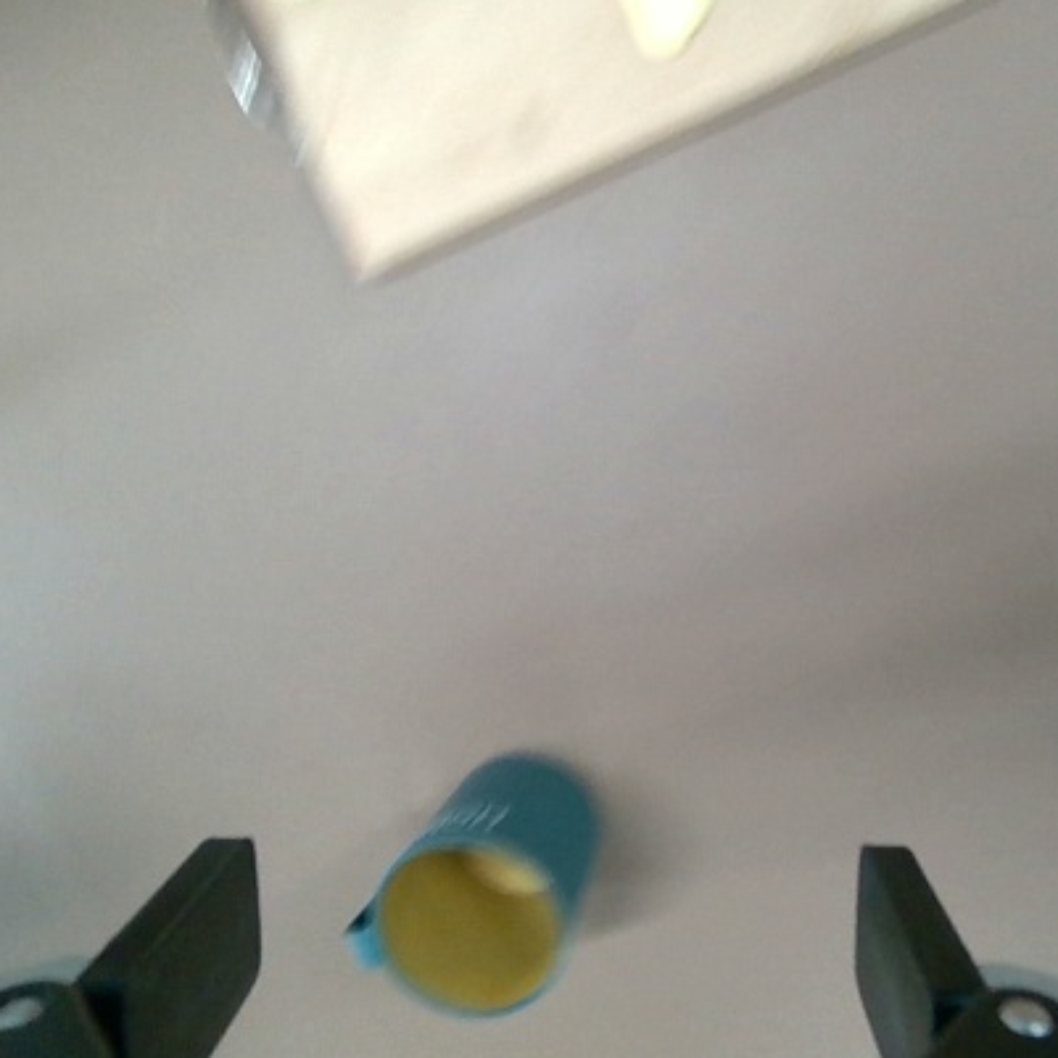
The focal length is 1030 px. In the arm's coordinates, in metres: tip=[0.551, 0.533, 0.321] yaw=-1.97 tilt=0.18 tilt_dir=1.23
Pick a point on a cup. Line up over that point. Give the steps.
Cup: pixel (468, 919)
Spot straight below the gripper: (731, 537)
Gap right in the picture ≈ -0.115 m
Gap up in the picture ≈ -0.168 m
Picture right, in the arm's axes = (cos(yaw), sin(yaw)) = (cos(-1.97), sin(-1.97)) = (-0.389, -0.921)
Picture up, in the arm's axes = (-sin(yaw), cos(yaw)) = (0.921, -0.389)
Move = gap right × picture right + gap up × picture up = -0.115 × (-0.389, -0.921) + (-0.168) × (0.921, -0.389) = (-0.110, 0.171) m
New position = tip + move = (0.551, 0.533) + (-0.110, 0.171) = (0.441, 0.704) m
Length of the move = √((-0.110)² + 0.171²) = 0.203 m
Lined up to begin with (within 0.02 m)? 0.203 ≥ 0.02, so no
